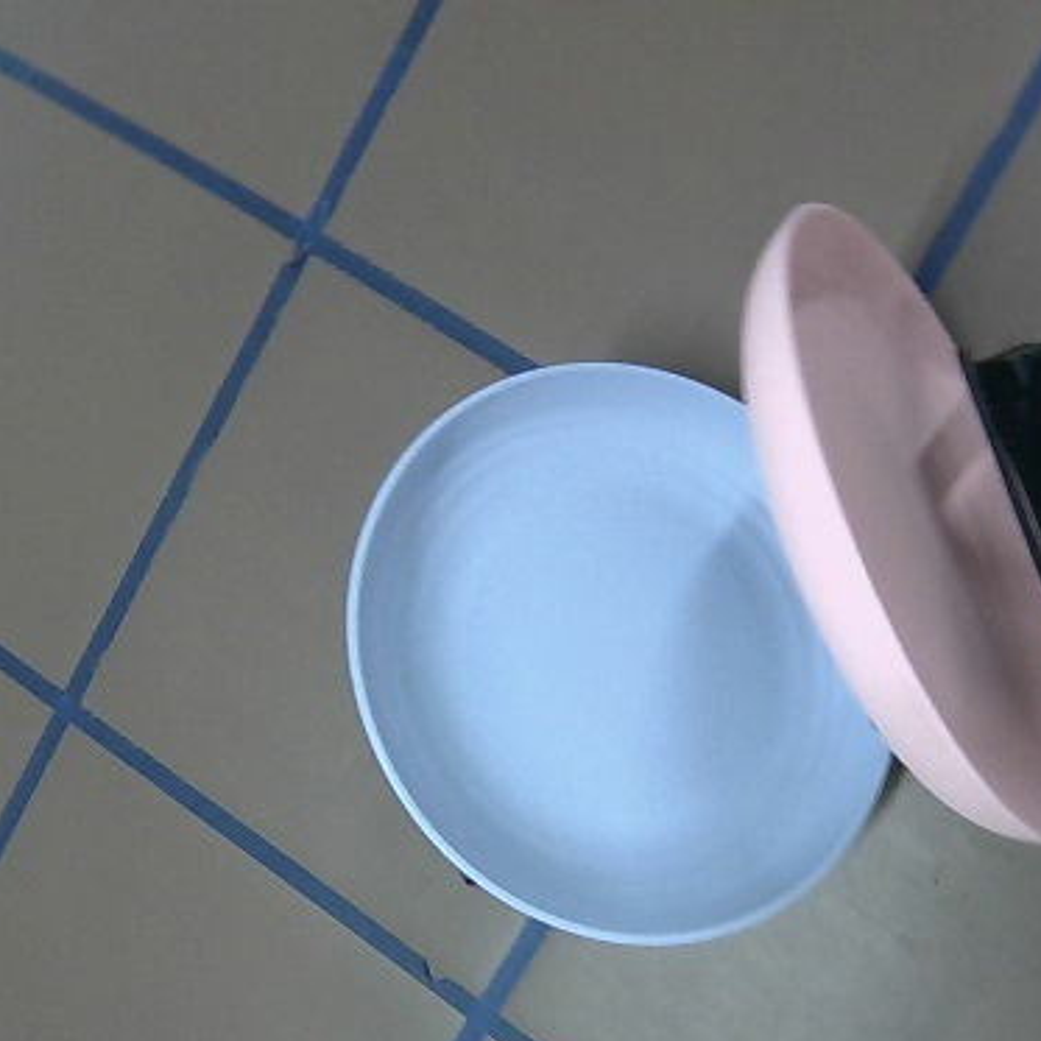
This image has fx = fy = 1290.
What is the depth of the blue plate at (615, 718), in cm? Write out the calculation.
Actual size: about 20.2 cm
Edges: (480, 394), (709, 936)
Size in the image = sqrt((709 - 480)^2 + (936 - 394)^2) = 588 px
Distance = focal length * actual size / size in the image = 1290 * 20.2 / 588 = 44.3 cm
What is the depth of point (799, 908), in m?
0.497
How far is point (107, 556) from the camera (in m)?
0.574
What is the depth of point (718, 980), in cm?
50.7
